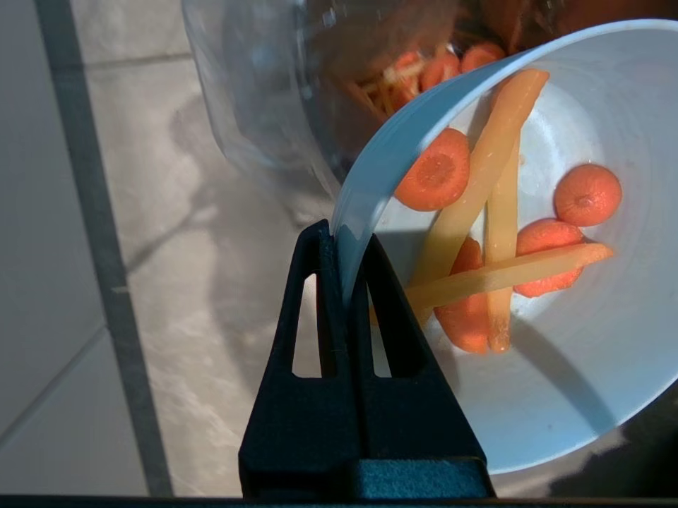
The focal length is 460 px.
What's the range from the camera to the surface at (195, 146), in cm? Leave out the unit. 48
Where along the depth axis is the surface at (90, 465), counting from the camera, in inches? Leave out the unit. 15
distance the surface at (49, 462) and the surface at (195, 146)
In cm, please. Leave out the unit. 32
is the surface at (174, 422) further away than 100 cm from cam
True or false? False.
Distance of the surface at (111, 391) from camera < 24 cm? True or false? False.
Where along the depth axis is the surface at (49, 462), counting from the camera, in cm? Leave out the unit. 32
